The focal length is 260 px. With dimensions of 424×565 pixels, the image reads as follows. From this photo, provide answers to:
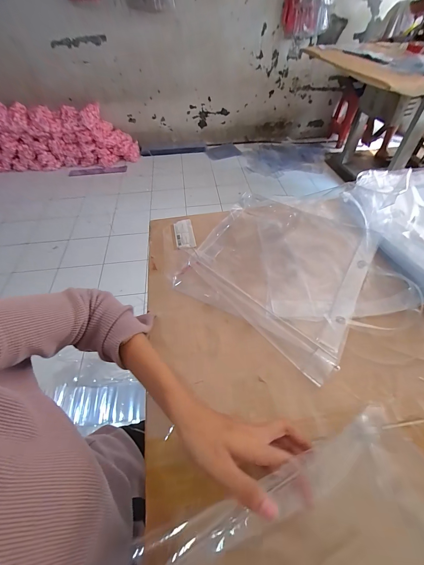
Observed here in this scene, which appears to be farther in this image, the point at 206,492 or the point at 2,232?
the point at 2,232

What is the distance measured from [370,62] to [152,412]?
223.6cm

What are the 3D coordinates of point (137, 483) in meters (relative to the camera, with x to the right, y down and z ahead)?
(-0.122, 0.329, 0.417)

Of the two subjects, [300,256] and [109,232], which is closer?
[300,256]

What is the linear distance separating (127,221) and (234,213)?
163.0 centimetres

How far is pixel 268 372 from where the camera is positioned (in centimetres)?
34.4

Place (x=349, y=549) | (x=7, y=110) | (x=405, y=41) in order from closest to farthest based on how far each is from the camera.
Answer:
(x=349, y=549), (x=405, y=41), (x=7, y=110)

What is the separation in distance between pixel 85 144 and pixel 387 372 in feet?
8.98

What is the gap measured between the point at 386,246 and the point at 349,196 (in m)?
0.13

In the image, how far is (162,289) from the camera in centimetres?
45.7

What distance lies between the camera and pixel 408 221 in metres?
0.49

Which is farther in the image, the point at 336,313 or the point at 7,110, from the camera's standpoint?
the point at 7,110

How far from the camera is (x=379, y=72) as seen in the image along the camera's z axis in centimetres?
151.0

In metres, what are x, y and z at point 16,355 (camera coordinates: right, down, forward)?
(-0.189, 0.070, 0.246)

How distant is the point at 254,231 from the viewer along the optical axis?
0.51 metres

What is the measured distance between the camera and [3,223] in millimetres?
1831

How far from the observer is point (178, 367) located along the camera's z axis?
0.35 metres

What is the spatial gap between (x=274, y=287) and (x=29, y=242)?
1950 mm

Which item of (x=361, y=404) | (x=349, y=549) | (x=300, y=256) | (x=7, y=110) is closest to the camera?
(x=349, y=549)

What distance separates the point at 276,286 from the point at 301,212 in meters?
0.19

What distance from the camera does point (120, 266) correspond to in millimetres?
1780

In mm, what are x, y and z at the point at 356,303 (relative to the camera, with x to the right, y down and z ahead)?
(233, 34, 411)

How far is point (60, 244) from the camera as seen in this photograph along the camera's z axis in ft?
5.90
